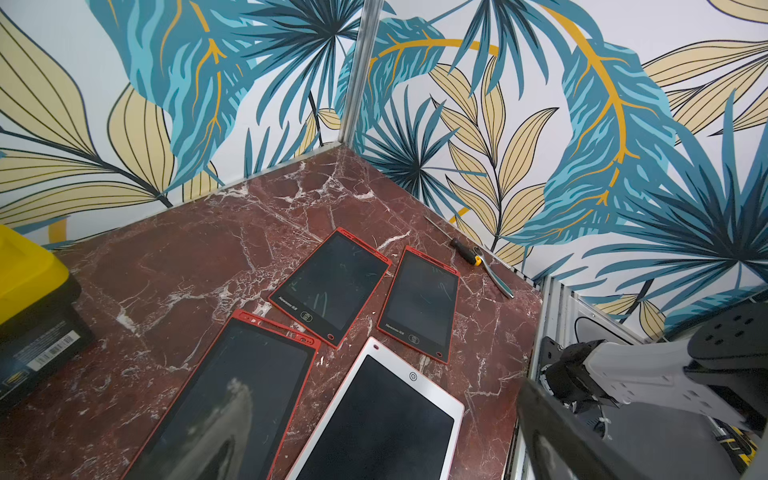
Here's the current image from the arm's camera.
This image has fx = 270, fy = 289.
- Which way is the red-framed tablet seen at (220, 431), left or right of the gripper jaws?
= left
